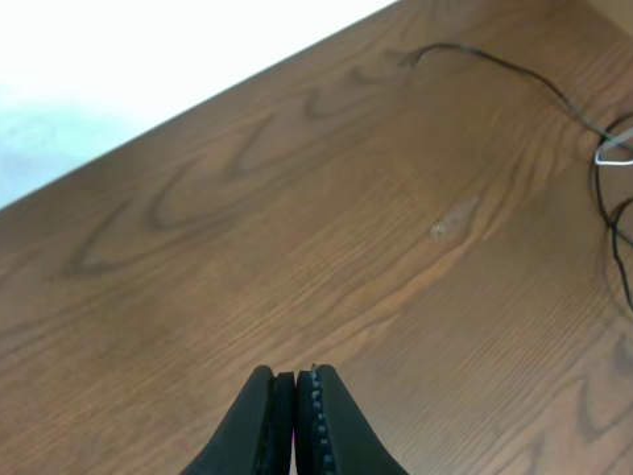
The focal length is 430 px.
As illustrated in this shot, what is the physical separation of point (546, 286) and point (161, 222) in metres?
0.450

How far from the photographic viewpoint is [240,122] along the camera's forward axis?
53.3 centimetres

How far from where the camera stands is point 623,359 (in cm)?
49.6

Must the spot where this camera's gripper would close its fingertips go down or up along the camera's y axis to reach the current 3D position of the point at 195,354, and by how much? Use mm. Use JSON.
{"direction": "down", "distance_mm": 82}

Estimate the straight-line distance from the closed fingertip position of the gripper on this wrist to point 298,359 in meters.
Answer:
0.350

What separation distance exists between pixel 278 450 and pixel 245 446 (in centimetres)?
1.7

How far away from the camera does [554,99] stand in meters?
0.642

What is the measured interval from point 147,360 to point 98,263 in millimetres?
116

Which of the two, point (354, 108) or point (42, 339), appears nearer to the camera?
point (42, 339)

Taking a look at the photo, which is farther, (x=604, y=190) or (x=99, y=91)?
(x=604, y=190)

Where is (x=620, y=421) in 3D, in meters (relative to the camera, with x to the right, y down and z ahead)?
(0.322, 0.195, 0.467)

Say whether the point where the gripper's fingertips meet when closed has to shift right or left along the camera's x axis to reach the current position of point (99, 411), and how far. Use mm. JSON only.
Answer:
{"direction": "left", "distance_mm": 195}

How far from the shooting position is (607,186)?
23.29 inches

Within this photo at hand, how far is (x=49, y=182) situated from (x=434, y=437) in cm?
48.8

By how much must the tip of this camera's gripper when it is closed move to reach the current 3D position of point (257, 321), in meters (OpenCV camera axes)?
(-0.055, 0.053, 0.346)

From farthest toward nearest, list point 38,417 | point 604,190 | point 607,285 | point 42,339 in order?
1. point 604,190
2. point 607,285
3. point 42,339
4. point 38,417

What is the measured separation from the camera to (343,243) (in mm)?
492

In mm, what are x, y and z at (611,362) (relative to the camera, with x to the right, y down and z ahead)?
(329, 139, 492)

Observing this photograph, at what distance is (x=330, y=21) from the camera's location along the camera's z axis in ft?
1.935

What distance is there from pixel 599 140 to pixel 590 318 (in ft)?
0.892

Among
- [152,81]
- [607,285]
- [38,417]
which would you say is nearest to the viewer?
[38,417]

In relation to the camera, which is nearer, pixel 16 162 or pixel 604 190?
pixel 16 162

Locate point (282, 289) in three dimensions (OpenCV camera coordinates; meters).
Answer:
(-0.037, 0.056, 0.459)

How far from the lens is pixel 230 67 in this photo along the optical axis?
0.521 metres

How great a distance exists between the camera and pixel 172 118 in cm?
51.8

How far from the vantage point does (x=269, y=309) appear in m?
0.448

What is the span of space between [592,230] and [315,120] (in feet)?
1.245
